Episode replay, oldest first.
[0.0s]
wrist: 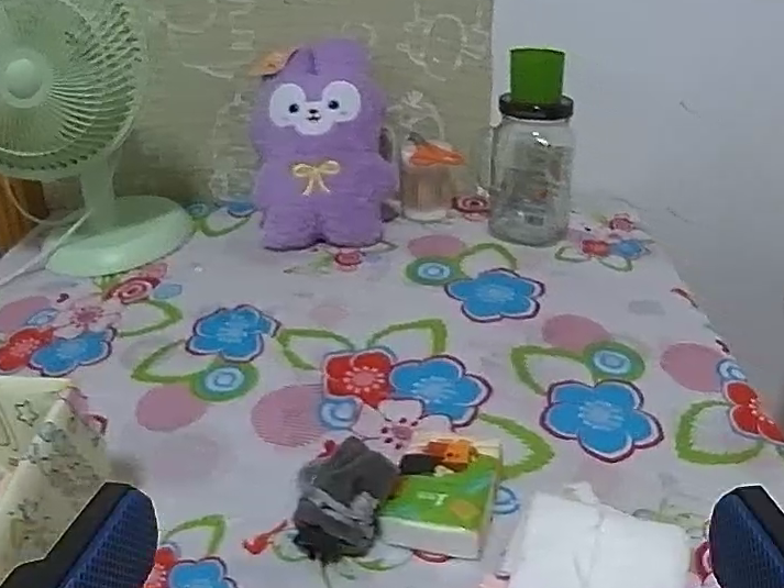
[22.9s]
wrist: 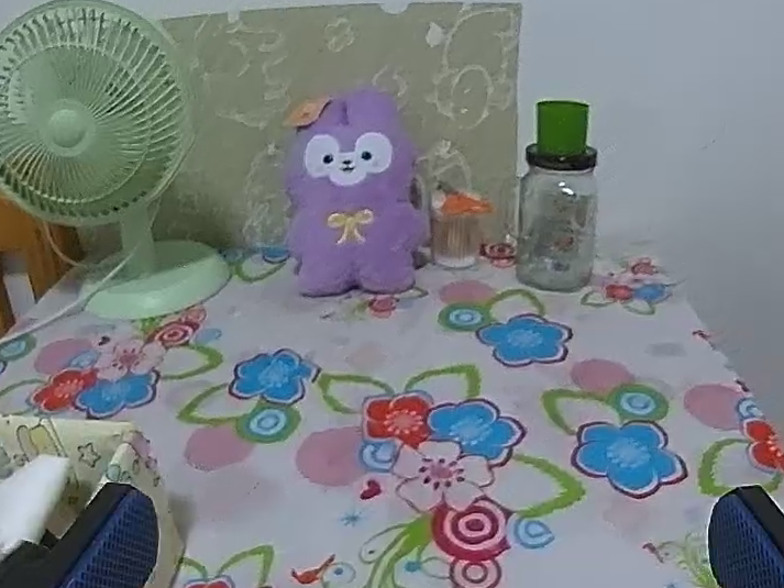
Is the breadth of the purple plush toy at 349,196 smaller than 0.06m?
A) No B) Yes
A
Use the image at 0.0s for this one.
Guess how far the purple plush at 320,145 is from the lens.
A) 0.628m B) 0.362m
A
